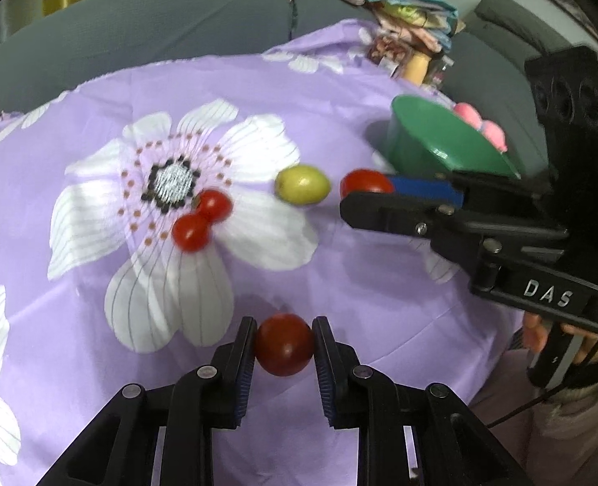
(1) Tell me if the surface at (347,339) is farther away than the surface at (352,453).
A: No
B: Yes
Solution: B
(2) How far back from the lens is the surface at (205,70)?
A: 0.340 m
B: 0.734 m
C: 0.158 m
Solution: A
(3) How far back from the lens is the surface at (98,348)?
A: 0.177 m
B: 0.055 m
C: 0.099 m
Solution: C
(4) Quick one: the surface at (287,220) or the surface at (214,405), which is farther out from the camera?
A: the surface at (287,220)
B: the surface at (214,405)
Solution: A
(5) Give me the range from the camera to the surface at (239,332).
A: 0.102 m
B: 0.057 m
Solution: A
